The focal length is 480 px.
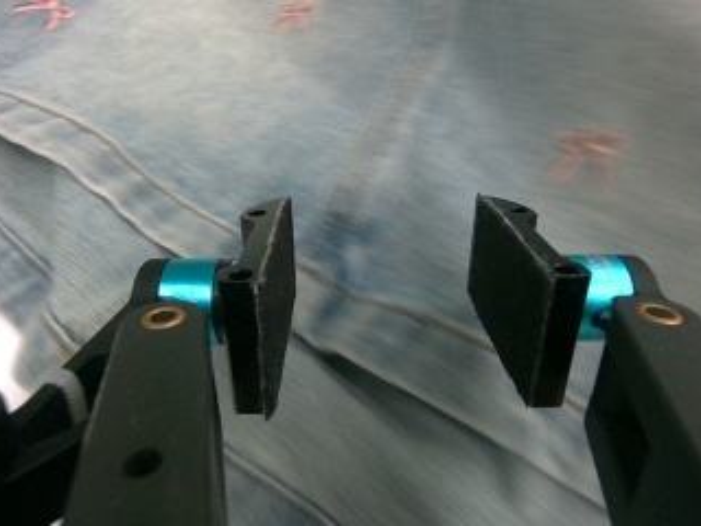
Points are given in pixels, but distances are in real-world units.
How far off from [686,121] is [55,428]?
207mm

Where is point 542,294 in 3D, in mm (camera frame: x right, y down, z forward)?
(33, 5, 82)

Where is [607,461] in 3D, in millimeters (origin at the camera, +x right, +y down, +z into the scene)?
(40, 31, 74)

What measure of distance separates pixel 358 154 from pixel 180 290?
0.312ft

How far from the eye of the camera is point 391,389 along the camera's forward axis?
122 millimetres

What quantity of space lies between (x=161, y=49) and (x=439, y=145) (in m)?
0.121

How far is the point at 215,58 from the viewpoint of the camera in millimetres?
189

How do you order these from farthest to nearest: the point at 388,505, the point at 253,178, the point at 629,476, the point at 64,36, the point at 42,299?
1. the point at 64,36
2. the point at 253,178
3. the point at 42,299
4. the point at 388,505
5. the point at 629,476

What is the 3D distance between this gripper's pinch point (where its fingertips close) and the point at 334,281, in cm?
2.8

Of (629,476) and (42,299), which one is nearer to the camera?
(629,476)

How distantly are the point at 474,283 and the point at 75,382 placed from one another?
0.312 feet

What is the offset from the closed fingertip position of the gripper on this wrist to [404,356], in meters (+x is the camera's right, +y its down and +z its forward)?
(0.006, 0.018, 0.014)

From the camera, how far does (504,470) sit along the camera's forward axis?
11.2 cm

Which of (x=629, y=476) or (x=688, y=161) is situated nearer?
(x=629, y=476)

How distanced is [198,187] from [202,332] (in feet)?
0.313

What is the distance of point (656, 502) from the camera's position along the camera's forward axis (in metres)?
0.060

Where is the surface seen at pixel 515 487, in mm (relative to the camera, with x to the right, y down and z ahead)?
(38, 52, 110)

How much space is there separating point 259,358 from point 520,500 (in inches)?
2.83

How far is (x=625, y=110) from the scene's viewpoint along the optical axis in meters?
0.173

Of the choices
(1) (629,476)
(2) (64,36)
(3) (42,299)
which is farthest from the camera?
(2) (64,36)

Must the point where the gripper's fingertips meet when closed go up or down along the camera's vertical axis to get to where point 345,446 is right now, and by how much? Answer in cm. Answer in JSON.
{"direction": "down", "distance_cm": 3.8}

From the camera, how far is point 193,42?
19.4cm

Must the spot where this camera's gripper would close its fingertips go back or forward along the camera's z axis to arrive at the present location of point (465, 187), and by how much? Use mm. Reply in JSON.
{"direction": "forward", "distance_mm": 42}

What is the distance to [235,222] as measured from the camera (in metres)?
0.148

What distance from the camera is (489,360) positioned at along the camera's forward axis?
0.126 m

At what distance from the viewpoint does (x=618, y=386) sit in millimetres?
75

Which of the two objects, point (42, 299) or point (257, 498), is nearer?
point (257, 498)
